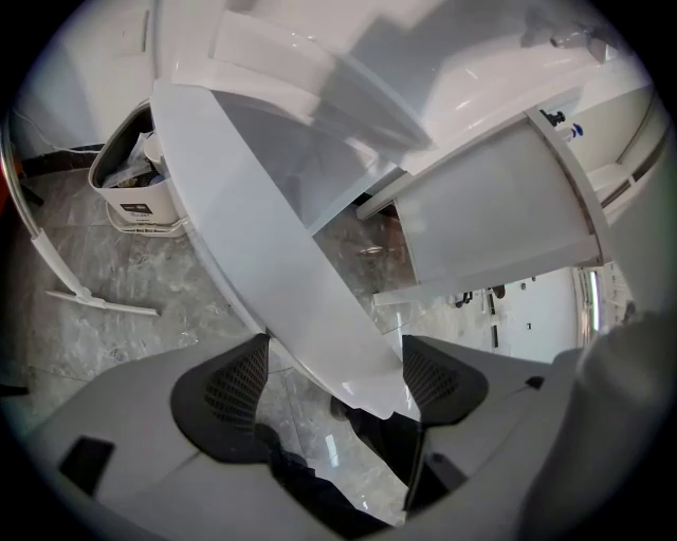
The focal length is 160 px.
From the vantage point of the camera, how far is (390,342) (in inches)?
25.90

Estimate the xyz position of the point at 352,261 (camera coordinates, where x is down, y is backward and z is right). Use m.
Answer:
(-0.025, -0.644, 0.052)

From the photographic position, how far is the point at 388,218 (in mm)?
909

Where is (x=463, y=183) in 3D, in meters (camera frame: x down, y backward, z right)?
(-0.262, -0.387, 0.384)

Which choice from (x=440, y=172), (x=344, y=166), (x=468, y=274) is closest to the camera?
(x=344, y=166)

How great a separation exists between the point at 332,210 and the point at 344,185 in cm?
7.7

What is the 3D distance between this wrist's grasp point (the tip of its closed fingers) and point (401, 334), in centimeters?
72.5

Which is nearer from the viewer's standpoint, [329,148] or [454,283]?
[329,148]

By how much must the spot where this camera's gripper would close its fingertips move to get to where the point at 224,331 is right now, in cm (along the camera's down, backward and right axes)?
(10.4, -21.7, -29.0)

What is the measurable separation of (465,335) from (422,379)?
1.978 meters

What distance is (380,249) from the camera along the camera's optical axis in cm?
77.5

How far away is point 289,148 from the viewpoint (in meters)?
0.323

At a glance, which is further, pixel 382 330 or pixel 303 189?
pixel 382 330

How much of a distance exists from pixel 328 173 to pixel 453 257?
1.403ft

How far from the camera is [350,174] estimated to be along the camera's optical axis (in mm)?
275

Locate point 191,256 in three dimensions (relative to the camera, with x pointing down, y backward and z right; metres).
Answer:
(-0.029, -0.318, -0.374)

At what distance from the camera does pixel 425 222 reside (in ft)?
1.661

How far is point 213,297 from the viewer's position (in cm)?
33.0

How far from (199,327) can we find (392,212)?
0.978 m

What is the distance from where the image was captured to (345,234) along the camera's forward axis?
2.164 ft

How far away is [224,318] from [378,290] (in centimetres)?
57.7

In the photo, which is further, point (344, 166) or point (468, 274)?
point (468, 274)

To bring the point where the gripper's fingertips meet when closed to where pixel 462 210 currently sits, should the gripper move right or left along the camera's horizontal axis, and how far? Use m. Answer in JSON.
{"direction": "right", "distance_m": 0.366}

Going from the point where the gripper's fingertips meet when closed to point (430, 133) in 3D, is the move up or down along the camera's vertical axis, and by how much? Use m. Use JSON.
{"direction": "up", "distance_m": 0.216}

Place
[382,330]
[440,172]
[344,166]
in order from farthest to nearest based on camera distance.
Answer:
[382,330] > [440,172] > [344,166]

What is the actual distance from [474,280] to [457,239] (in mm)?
134

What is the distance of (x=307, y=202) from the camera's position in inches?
15.77
